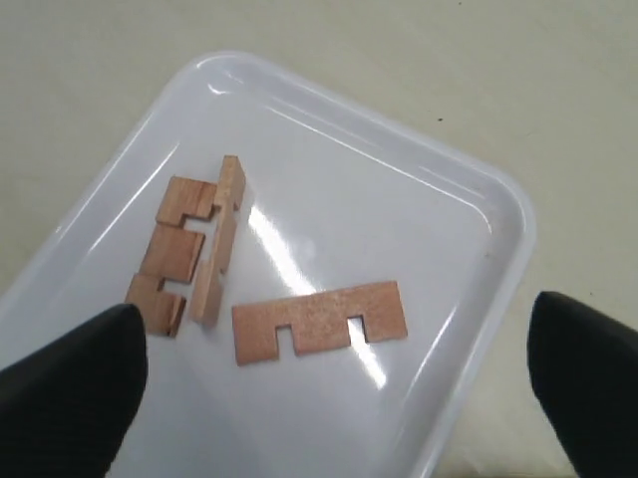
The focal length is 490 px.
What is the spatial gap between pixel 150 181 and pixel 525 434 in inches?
8.10

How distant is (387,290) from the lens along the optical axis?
0.729ft

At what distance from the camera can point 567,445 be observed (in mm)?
105

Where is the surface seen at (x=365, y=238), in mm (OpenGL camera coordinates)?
(23, -9, -235)

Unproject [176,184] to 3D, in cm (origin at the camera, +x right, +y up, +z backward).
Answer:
(-6.8, 1.7, -23.7)

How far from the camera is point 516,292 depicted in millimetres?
230

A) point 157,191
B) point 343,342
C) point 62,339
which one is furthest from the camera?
point 157,191

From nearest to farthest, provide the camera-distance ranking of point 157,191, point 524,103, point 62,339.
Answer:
point 62,339 → point 157,191 → point 524,103

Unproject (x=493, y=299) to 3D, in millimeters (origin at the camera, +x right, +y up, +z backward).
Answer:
(79, -36, -221)

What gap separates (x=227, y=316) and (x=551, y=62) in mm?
218

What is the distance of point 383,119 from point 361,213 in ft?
0.170

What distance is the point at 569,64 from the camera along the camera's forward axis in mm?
271

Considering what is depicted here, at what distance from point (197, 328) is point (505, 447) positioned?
0.464ft

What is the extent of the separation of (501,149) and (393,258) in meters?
0.083

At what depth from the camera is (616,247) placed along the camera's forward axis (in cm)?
23.7

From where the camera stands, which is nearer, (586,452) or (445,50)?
(586,452)

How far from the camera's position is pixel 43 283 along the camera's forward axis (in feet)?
0.736

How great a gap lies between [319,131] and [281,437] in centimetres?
14.5

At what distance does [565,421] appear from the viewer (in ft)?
0.344

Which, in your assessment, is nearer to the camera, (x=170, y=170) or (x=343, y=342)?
(x=343, y=342)

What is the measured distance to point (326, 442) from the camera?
0.206 meters

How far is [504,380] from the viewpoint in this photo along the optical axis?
0.712 feet

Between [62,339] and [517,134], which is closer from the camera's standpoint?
[62,339]
